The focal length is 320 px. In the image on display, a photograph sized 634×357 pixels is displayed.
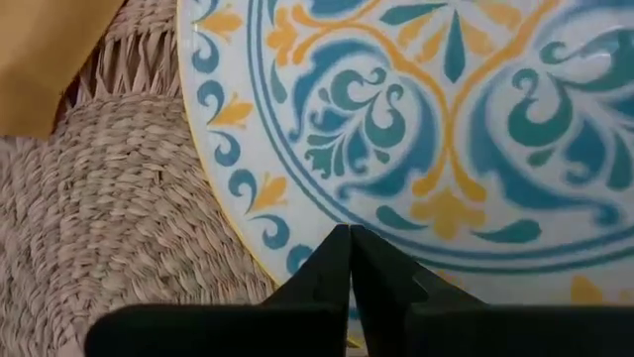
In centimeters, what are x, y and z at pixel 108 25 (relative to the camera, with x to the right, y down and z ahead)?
(-10.2, -7.6, 15.5)

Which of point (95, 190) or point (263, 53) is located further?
point (95, 190)

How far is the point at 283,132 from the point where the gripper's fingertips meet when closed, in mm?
43

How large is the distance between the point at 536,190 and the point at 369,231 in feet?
0.16

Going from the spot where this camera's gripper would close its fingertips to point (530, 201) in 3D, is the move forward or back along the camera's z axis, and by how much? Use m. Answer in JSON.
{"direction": "back", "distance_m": 0.020}

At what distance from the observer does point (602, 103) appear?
8.5 cm

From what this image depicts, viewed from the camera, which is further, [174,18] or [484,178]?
[174,18]

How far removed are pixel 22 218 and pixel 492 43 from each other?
223 millimetres

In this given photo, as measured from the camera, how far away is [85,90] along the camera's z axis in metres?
0.16

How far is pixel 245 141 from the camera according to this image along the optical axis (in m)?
0.12

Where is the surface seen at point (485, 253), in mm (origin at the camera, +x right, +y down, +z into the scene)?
(48, 21, 92)

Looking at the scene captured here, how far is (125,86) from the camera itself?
14.8 cm

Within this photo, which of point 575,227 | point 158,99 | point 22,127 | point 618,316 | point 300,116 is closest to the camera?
point 618,316

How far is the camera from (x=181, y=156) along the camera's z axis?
131 mm

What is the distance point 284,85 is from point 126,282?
0.341ft

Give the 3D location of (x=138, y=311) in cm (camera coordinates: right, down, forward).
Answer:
(-1.9, 1.4, 3.4)

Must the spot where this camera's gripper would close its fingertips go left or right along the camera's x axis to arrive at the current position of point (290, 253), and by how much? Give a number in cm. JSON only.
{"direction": "left", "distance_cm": 2.0}

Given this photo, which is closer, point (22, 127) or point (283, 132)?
point (283, 132)

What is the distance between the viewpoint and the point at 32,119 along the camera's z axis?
16.3cm

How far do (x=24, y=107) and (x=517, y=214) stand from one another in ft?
0.73

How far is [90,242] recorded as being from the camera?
0.14 m

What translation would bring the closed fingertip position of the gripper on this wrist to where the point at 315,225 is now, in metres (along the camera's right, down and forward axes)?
(-0.012, -0.003, 0.001)

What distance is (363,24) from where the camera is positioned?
10.9 centimetres

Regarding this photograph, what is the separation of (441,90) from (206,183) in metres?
0.09

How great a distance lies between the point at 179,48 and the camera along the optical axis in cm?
13.2

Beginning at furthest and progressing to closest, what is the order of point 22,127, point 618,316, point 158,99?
point 22,127
point 158,99
point 618,316
